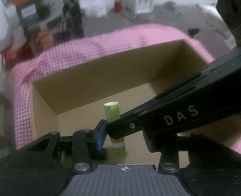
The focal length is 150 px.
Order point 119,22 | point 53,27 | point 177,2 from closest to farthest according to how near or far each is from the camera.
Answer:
point 53,27 → point 119,22 → point 177,2

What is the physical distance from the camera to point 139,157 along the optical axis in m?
0.239

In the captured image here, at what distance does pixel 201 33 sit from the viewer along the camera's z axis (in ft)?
2.087

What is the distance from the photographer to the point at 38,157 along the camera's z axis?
0.064 metres

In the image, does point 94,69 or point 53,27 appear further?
point 53,27

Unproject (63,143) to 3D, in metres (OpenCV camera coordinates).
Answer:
(-0.039, 0.031, 0.093)

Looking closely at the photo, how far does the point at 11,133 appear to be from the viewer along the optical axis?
2.216 ft

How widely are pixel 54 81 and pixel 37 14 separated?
805 mm

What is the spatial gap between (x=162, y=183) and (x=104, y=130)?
0.262ft

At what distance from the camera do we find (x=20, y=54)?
3.026 ft

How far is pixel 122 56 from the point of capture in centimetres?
25.1

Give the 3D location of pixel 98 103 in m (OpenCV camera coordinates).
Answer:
(-0.046, 0.010, 0.304)

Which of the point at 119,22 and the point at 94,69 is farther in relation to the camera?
the point at 119,22

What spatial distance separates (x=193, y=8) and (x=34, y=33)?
208.8 cm

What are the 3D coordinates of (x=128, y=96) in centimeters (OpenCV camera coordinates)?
(1.7, -0.4, 31.4)

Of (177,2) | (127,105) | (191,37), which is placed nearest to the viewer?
(127,105)

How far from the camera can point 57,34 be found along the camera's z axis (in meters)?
0.912

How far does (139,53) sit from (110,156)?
189mm

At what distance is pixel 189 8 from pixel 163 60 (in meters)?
2.072

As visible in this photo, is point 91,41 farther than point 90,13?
No

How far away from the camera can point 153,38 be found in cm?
42.2

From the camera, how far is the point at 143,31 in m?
0.439

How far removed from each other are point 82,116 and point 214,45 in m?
0.675
